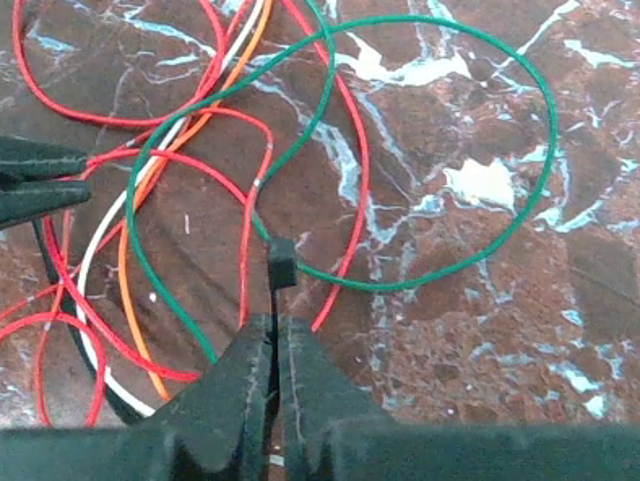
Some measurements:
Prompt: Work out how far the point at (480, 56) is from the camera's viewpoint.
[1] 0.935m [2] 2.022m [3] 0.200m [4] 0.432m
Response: 3

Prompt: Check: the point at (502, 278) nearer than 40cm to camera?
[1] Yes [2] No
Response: 1

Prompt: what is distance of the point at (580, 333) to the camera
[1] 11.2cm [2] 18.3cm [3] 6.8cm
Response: 2

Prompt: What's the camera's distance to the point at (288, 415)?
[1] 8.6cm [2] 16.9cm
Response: 1

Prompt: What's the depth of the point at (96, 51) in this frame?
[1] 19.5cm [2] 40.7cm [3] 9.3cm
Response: 1

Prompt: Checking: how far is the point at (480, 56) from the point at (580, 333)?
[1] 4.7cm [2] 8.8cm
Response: 2

